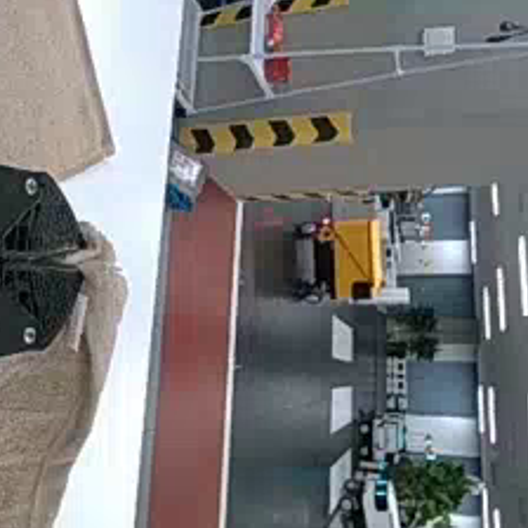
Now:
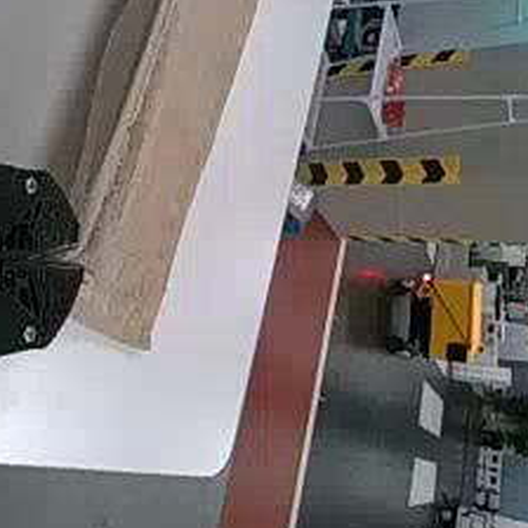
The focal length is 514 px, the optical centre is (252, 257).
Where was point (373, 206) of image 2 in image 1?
[267, 168]
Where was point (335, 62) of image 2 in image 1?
[208, 10]
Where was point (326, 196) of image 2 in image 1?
[216, 164]
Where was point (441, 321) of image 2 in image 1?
[344, 262]
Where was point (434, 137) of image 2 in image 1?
[322, 93]
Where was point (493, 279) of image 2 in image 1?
[386, 205]
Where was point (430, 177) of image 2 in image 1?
[322, 136]
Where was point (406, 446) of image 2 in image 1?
[323, 379]
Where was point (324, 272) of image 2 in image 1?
[223, 238]
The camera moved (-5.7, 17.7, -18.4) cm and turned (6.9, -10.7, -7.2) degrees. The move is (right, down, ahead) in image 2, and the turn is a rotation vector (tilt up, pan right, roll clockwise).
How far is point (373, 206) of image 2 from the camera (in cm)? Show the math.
In image 1: (267, 168)
Lens distortion: small
With the camera's turn undone = (267, 168) rotated by (-6.9, 10.7, 7.2) degrees = (371, 238)
Shift in y = 238 - 206 = 32 px
Pixels from centre = 238 - 257 = -19 px
Depth = (focal length × move down - pixels from centre × move ahead) / shift = (514 × 17.7 - (-19) × (-18.4)) / 32 = (9097.8 - 349.6) / 32 = 8748.2 / 32 = 273.4 cm
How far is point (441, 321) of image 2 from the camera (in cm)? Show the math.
In image 1: (344, 262)
Lens distortion: small
With the camera's turn undone = (344, 262) rotated by (-6.9, 10.7, 7.2) degrees = (444, 345)
Shift in y = 345 - 321 = 24 px
Pixels from centre = 345 - 257 = 88 px
Depth = (focal length × move down - pixels from centre × move ahead) / shift = (514 × 17.7 - 88 × (-18.4)) / 24 = (9097.8 - (-1619.2)) / 24 = 10717 / 24 = 446.5 cm
